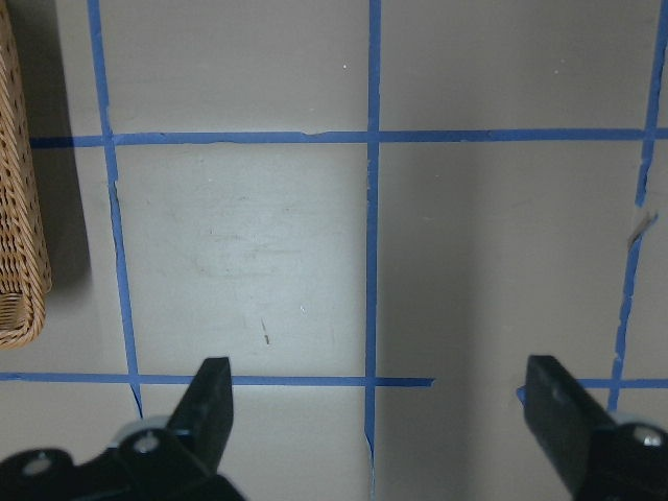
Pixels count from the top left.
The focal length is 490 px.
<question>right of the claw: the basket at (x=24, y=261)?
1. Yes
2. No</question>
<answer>2. No</answer>
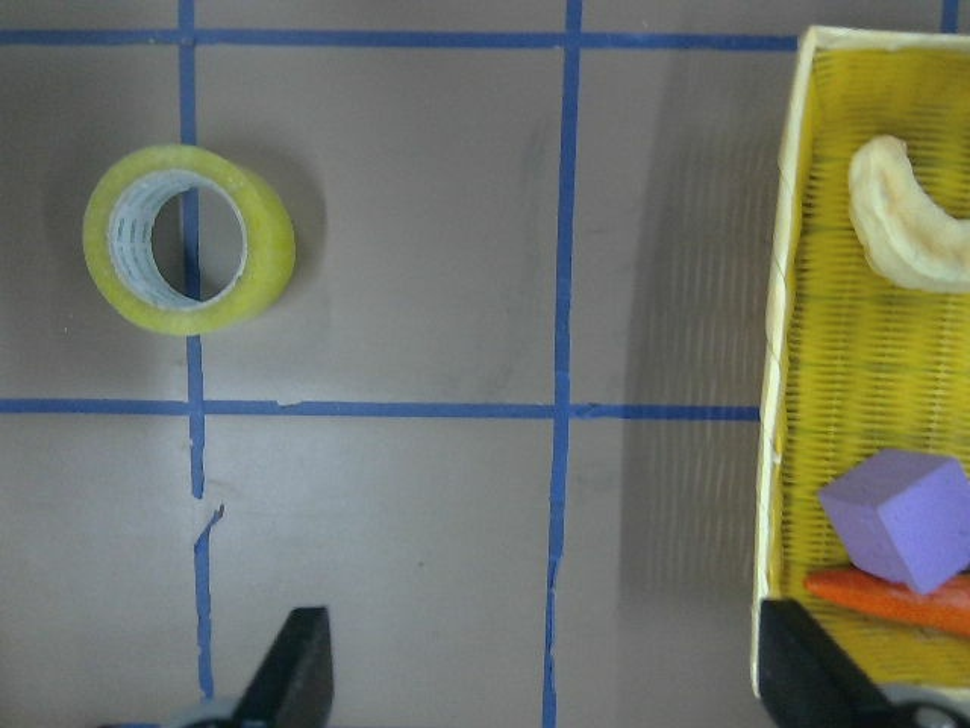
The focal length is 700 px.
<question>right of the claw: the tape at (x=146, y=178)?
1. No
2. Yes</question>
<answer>1. No</answer>
